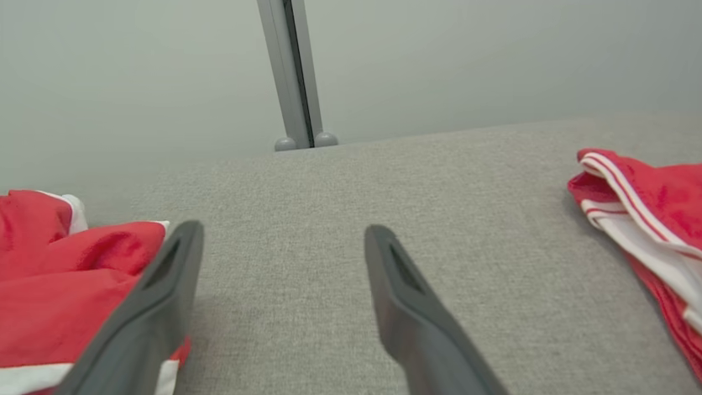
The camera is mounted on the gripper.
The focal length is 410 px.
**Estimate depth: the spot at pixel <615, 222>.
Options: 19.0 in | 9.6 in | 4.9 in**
9.6 in

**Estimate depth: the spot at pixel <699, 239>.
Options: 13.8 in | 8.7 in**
8.7 in

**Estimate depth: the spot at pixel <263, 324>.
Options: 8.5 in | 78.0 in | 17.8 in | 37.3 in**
8.5 in

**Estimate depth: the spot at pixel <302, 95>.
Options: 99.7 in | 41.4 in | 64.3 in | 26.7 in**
26.7 in

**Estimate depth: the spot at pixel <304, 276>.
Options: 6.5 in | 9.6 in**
9.6 in

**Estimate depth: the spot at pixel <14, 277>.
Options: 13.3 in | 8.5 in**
8.5 in

